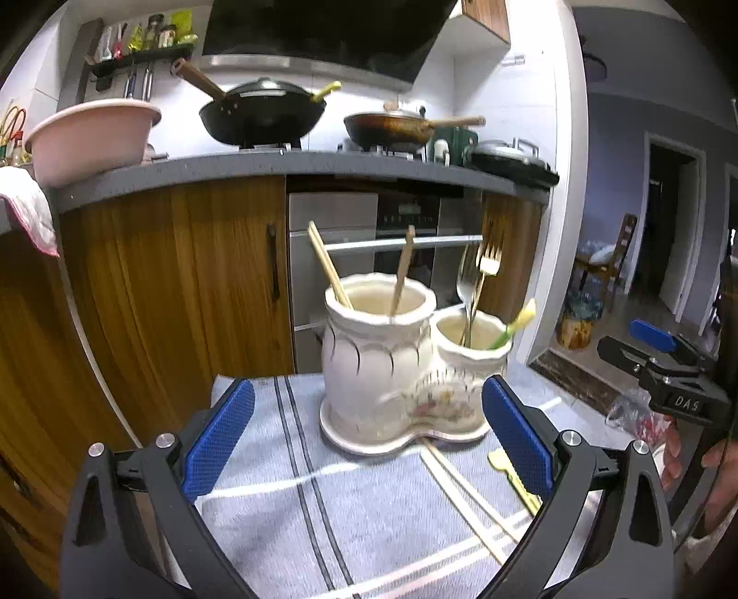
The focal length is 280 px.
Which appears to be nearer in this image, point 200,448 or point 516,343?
point 200,448

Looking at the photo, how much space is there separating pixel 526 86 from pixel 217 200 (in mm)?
1302

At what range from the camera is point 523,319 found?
0.215 m

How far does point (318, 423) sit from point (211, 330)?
35.3 cm

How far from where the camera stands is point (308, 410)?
0.960 ft

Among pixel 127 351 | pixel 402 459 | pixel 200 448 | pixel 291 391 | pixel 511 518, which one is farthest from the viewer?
pixel 127 351

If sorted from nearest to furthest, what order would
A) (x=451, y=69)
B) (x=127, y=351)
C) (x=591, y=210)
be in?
(x=127, y=351) → (x=451, y=69) → (x=591, y=210)

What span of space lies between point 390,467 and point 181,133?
3.628 ft

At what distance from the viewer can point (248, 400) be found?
0.337 ft

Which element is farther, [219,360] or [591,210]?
[591,210]

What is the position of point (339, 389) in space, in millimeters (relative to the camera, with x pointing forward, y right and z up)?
(214, -21, -67)

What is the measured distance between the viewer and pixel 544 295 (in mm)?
1050

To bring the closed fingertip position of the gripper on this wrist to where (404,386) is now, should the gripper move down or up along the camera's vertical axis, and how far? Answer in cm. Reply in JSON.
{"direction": "down", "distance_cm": 2.8}

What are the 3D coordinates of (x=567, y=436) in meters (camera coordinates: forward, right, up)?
(0.062, 0.060, -0.040)

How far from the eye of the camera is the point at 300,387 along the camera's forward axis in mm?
327

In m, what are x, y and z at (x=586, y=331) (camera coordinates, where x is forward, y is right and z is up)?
(1.226, 1.222, -0.157)

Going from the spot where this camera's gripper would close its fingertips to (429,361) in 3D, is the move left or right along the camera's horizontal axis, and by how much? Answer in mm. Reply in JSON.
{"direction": "right", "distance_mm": 50}

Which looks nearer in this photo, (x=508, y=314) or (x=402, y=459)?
(x=402, y=459)

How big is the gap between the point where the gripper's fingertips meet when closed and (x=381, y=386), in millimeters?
75

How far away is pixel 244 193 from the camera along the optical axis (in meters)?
0.447

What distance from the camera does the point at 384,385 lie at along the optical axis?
0.200 m

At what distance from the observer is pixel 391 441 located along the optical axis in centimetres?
24.1

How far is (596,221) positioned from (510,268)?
8.961ft

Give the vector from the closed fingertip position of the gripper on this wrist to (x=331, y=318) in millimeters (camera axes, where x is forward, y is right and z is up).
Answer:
(80, -25, 23)

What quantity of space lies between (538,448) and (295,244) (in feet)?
1.750

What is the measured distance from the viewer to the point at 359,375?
0.199 meters

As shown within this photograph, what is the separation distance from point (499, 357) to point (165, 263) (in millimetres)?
523
